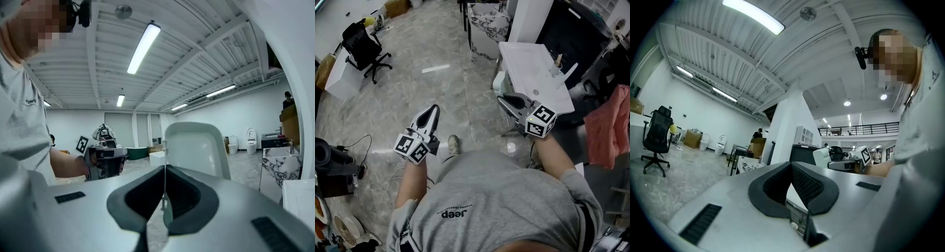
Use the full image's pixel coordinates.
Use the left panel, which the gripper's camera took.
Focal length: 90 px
Work out how far the spot at column 146, row 44 is from the camera's viewpoint. Answer in a sentence.
It's about 109 centimetres away.
What's the spatial distance between the spot at column 146, row 44 and the spot at column 232, row 112? Answer in a sentence.
They're about 430 centimetres apart.
Tell me which of the spot at column 181, row 113 and the spot at column 209, row 60 sits nearer to the lens. Answer in a sentence.
The spot at column 209, row 60 sits closer.
Determine whether the spot at column 232, row 112 is located at a distance greater than 730 centimetres from the camera.
No
Give me the range from the camera to the spot at column 210, row 116. Tell me briefly.
Estimated at 433 centimetres.
